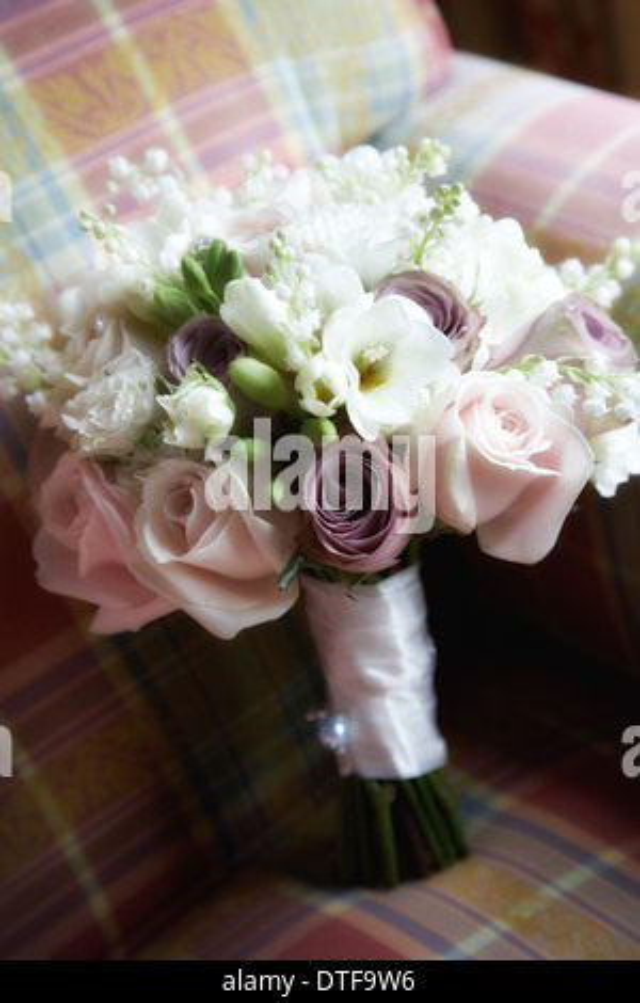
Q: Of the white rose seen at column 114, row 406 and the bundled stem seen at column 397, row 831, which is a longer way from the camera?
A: the bundled stem
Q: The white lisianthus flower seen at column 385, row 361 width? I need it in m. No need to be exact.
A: roughly 0.06 meters
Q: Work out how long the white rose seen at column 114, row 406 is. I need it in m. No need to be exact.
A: roughly 0.05 meters
